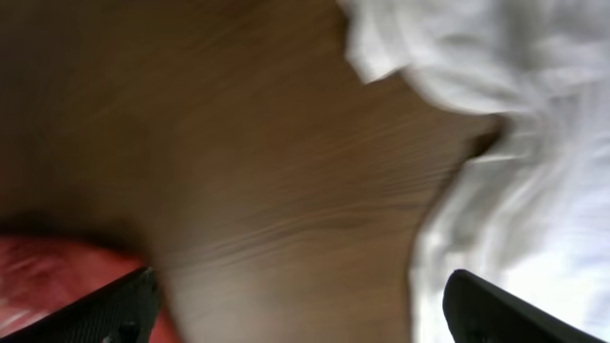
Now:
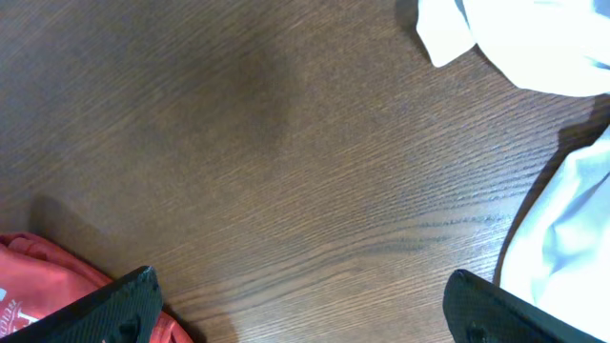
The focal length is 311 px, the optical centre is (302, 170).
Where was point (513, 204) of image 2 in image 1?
[425, 196]
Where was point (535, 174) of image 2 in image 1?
[441, 174]
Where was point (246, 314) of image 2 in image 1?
[216, 272]
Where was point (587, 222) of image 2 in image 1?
[472, 213]
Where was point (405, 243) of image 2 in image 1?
[343, 221]
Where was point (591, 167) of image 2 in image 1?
[480, 171]
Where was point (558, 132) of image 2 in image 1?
[461, 143]
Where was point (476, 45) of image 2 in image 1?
[402, 68]
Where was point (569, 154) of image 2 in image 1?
[466, 161]
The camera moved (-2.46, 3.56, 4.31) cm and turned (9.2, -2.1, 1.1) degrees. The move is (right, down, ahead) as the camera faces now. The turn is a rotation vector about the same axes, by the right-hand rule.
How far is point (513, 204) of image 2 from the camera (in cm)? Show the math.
In image 1: (425, 196)
Lens distortion: small
Corrected for the turn = (425, 196) rotated by (-9.2, 2.1, -1.1) degrees = (443, 246)
Shift in x = 443 - 513 = -70 px
Pixels from centre = 443 - 302 = 141 px
Depth = (focal length · move right - pixels from centre · move ahead) / shift = (311 · (-2.46) - 141 · 4.31) / (-70) = (-765.06 - 607.71) / (-70) = -1372.77 / (-70) = 19.6 cm
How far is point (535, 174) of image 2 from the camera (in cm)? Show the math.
In image 1: (441, 174)
Lens distortion: small
Corrected for the turn = (441, 174) rotated by (-9.2, 2.1, -1.1) degrees = (458, 222)
Shift in x = 458 - 535 = -77 px
Pixels from centre = 458 - 302 = 156 px
Depth = (focal length · move right - pixels from centre · move ahead) / shift = (311 · (-2.46) - 156 · 4.31) / (-77) = (-765.06 - 672.36) / (-77) = -1437.42 / (-77) = 18.7 cm
